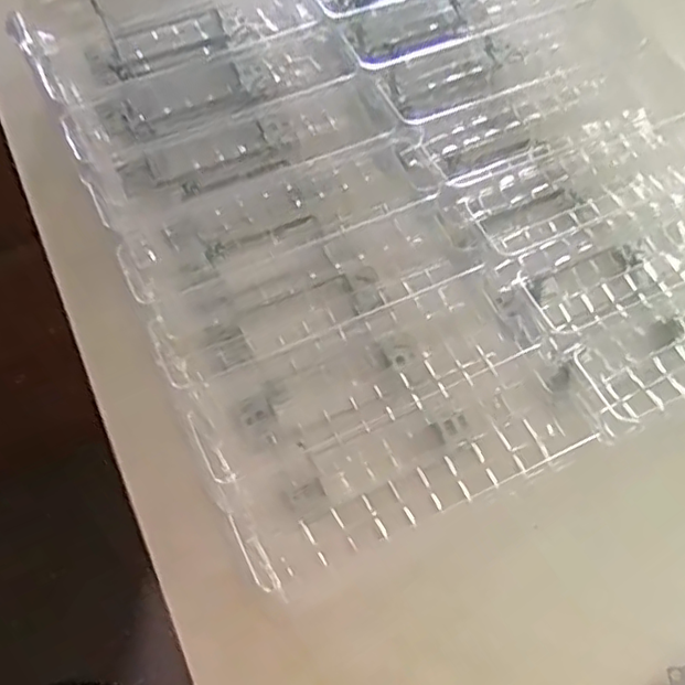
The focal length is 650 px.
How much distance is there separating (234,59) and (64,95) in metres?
0.107

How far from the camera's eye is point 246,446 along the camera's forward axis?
321 mm

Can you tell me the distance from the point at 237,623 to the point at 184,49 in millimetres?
362

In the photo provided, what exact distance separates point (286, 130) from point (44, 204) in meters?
0.145

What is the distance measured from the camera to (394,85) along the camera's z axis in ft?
1.416

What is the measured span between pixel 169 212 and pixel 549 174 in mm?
212

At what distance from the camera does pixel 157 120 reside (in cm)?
44.4

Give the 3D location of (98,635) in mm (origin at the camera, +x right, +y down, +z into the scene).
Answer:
(-155, 190, 412)

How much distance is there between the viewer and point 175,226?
0.390 metres

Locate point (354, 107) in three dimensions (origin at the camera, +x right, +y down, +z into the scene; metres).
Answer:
(0.012, -0.138, 0.439)

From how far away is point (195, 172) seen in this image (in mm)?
418

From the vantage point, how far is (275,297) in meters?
0.383

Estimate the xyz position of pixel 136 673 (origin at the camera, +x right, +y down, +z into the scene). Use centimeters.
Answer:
(-13.4, 21.8, 41.2)

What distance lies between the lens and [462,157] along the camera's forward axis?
419 millimetres

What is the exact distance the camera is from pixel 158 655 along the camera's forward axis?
1.372ft

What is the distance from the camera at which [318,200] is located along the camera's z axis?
0.404 m
